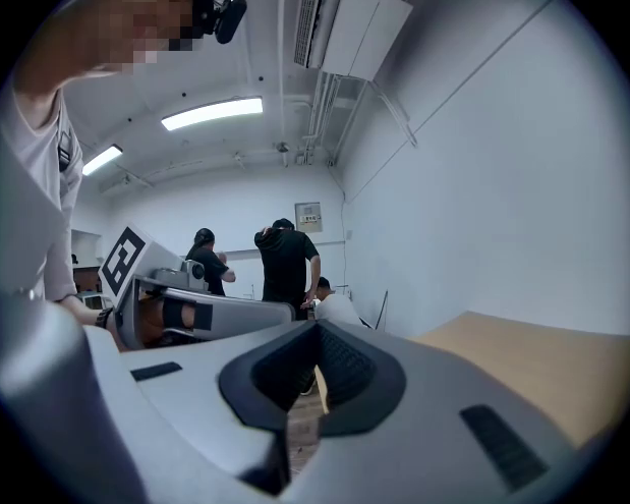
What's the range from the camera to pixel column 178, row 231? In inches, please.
I'd estimate 87.9 in.

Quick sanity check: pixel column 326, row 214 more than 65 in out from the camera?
yes

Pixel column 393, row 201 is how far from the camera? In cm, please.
133.9 cm or so.

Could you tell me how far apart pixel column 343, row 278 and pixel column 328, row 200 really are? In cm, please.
It comes to 136.9 cm.

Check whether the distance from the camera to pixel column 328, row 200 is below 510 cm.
yes

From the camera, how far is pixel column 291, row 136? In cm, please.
It's roughly 209.8 cm from the lens.

